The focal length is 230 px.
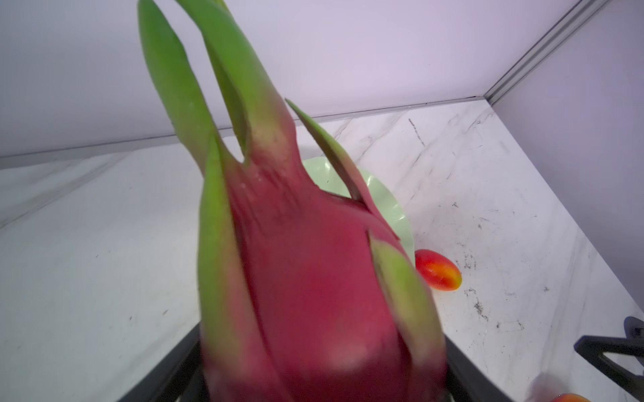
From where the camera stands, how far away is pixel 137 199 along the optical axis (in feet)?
1.023

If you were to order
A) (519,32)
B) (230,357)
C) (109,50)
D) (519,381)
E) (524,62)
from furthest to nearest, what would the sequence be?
(524,62) → (519,32) → (519,381) → (109,50) → (230,357)

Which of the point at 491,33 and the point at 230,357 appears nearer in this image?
the point at 230,357

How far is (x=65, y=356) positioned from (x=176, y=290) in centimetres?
11.0

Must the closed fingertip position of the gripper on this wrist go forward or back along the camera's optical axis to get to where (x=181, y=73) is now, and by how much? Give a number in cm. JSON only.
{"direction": "back", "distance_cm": 2.6}

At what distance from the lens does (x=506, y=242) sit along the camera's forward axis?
42.4 cm

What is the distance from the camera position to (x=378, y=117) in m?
0.481

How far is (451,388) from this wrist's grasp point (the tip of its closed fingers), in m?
0.049

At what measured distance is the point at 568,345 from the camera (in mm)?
366

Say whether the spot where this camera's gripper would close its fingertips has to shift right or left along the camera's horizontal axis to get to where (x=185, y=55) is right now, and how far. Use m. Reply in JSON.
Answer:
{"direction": "left", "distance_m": 0.040}

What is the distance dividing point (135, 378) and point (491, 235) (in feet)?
1.843

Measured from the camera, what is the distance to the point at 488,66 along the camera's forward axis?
1.768 ft

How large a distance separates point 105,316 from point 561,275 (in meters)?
0.714

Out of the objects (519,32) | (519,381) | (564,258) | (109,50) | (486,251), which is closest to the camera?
(109,50)

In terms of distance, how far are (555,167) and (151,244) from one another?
0.856 metres

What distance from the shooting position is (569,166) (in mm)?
535

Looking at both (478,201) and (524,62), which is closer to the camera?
(478,201)

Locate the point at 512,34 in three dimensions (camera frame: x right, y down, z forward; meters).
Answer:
(0.410, -0.321, 0.474)

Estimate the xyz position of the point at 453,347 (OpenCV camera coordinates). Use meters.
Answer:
(0.045, 0.046, 0.074)

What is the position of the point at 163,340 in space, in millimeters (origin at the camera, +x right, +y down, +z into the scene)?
(-175, 153, 258)

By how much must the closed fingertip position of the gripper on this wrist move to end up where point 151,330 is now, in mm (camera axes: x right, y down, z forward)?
(-189, 91, 165)

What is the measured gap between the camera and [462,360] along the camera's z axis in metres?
0.068

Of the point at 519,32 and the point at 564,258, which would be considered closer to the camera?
the point at 564,258

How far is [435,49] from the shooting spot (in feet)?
1.408

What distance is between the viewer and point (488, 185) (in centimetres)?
47.4

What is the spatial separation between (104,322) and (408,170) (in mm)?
492

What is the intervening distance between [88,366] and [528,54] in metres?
0.938
